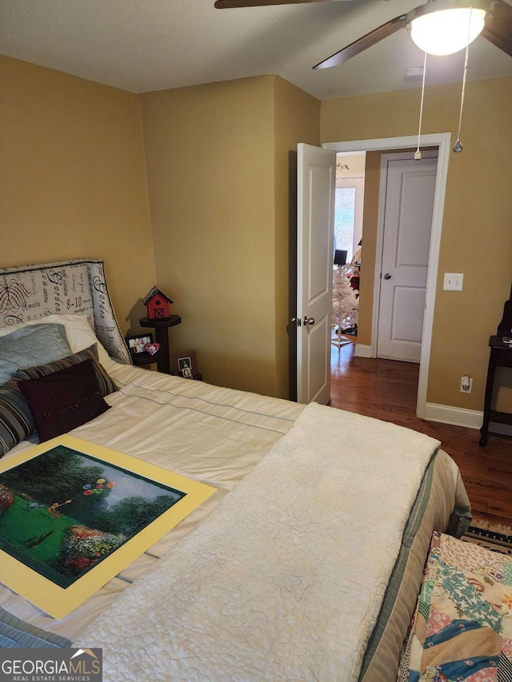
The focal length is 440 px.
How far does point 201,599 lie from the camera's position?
1079 millimetres

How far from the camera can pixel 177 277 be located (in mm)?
3271

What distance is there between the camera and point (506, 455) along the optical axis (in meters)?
2.92

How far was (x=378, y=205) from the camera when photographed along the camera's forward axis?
14.6ft

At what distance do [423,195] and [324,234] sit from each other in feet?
5.44

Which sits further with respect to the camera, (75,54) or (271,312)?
(271,312)

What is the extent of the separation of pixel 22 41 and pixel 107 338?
1.58m

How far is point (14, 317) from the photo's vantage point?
230 cm

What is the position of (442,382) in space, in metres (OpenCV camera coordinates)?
(1.42, 0.32, 3.33)

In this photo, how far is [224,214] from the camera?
9.64 feet

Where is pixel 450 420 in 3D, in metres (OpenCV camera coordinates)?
(1.49, 0.61, 3.35)

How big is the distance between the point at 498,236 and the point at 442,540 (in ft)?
7.35

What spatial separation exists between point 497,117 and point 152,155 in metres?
2.29

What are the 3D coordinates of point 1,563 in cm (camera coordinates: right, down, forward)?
(-73, 64, 126)

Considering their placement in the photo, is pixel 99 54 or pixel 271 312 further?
pixel 271 312

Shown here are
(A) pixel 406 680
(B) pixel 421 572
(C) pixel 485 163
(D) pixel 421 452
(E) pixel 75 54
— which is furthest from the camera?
(C) pixel 485 163

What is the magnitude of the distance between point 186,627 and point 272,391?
2.08 metres

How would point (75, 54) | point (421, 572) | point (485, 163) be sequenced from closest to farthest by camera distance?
point (421, 572) → point (75, 54) → point (485, 163)

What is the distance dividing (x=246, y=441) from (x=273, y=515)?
500mm

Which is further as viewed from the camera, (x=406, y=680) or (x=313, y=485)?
(x=313, y=485)

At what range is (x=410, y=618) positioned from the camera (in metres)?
1.15

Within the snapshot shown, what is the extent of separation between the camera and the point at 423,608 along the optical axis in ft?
3.92

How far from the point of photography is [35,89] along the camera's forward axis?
2.37 meters
